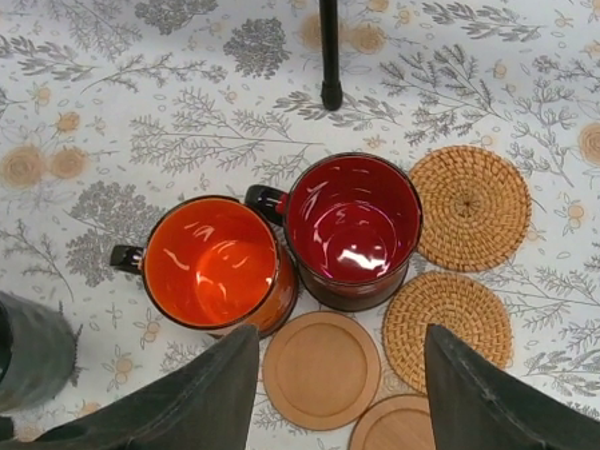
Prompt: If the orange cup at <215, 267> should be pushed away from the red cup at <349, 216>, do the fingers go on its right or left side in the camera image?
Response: Right

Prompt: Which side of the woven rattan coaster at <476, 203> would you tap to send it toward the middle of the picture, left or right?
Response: Right

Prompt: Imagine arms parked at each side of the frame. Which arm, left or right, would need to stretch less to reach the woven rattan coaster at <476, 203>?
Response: Right

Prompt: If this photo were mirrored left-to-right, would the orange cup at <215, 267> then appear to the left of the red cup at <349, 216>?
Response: No

